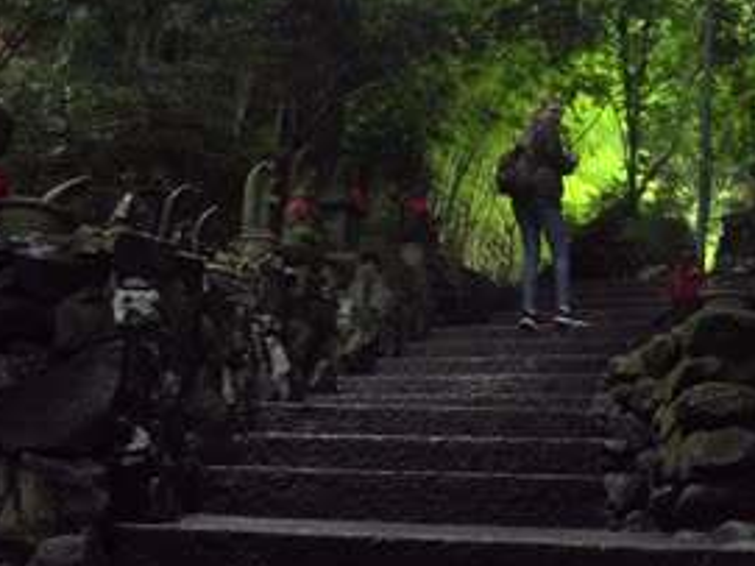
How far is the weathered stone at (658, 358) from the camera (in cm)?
638.3
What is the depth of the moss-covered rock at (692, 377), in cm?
555.5
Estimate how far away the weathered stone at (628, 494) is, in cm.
560.9
